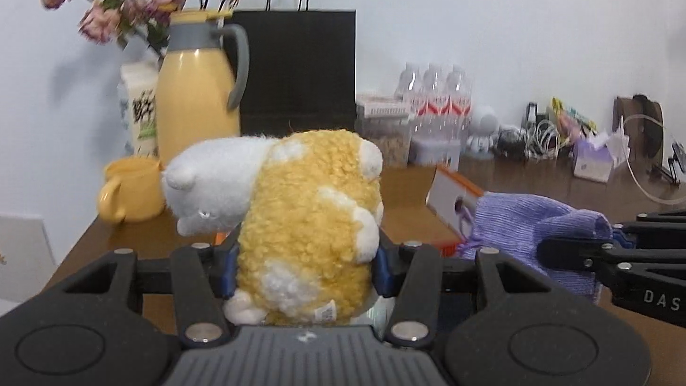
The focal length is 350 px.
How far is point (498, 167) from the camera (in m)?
0.75
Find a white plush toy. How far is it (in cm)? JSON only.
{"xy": [209, 181], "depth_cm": 15.6}
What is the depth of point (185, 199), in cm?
16.1
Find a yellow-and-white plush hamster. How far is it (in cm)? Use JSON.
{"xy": [308, 237], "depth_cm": 10.8}
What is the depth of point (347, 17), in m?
0.64
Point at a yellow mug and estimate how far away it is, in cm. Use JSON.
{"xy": [130, 194], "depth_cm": 48.5}
